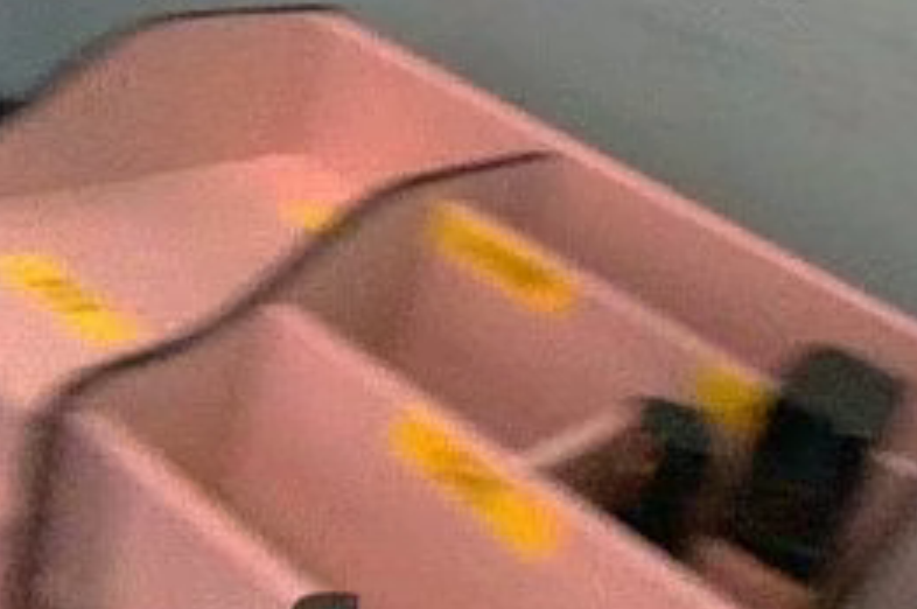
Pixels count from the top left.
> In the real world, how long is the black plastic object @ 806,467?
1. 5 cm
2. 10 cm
1
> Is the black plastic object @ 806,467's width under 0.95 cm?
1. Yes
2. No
2
